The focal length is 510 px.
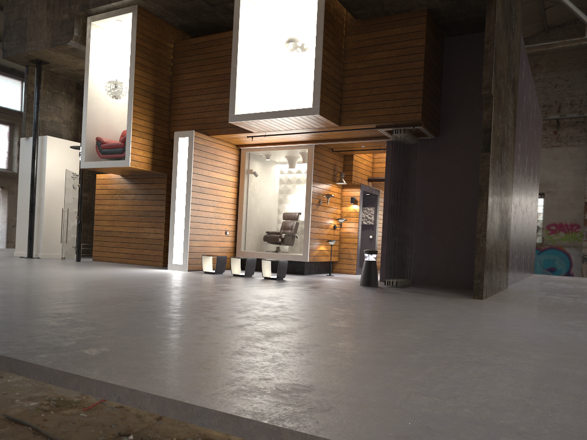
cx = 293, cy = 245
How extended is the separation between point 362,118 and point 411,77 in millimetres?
1150

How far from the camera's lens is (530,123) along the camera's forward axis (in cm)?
1450

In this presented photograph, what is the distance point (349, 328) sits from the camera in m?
4.64

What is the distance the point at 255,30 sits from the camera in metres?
10.5

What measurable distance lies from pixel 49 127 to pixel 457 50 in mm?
10810

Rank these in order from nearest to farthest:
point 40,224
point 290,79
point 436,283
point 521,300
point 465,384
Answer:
point 465,384 < point 521,300 < point 436,283 < point 290,79 < point 40,224

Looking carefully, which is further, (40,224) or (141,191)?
(40,224)

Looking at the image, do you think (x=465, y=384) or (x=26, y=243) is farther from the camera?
(x=26, y=243)

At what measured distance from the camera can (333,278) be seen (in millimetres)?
11144

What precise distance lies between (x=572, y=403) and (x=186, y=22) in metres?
11.7

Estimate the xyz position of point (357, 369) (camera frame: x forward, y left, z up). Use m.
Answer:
(3.14, -0.40, -0.77)

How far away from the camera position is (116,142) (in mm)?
12050

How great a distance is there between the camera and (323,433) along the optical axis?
6.71ft

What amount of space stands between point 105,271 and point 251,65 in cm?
509

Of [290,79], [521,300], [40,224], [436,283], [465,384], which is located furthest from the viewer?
[40,224]

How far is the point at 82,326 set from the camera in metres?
4.10

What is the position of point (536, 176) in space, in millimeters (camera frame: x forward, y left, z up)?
(17407, -8323, 2354)

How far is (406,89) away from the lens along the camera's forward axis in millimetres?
9277

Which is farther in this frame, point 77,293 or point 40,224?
point 40,224

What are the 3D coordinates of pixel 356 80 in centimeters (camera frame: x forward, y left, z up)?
(975, -122, 317)

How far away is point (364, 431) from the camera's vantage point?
210 cm

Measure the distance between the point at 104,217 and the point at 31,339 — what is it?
1015 cm

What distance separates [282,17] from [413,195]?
4846 millimetres
